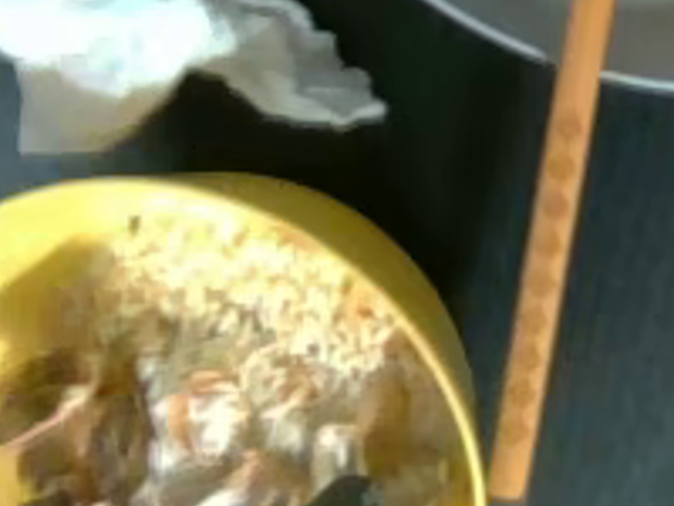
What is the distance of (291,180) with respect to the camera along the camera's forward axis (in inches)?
9.52

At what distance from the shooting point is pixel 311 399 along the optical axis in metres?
0.236

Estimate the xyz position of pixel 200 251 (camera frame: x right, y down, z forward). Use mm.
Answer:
(-26, -1, 237)

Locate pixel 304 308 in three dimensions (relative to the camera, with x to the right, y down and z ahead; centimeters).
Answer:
(-0.5, 1.1, 23.7)

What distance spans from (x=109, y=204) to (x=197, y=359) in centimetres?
4.0

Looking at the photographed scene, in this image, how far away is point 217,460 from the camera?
0.239 m

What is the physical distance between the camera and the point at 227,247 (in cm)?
23.6

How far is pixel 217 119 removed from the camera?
0.242m

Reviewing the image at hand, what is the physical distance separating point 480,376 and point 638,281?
4.2 centimetres

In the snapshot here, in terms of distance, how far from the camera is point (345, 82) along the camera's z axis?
0.220m

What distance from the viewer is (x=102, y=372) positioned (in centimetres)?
23.5

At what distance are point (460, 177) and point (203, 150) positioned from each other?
0.183 ft

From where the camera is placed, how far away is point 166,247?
23.6 cm

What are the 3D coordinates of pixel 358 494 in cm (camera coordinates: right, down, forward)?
(0.2, 1.9, 9.3)

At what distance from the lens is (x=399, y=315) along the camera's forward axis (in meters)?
0.194

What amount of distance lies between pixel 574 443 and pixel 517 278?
0.040 metres

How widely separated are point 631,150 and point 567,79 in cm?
4.1
